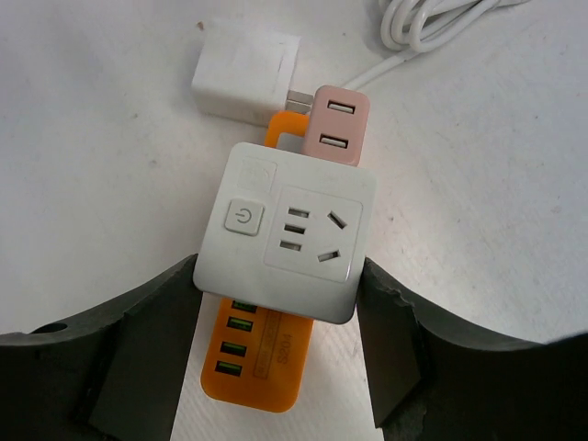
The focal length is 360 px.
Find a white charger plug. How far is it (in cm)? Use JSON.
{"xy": [285, 243], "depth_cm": 13.0}
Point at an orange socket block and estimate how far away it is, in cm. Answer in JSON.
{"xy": [255, 356], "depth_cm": 16.1}
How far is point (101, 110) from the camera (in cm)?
23.0
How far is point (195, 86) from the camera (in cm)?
20.9
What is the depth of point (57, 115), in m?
0.226
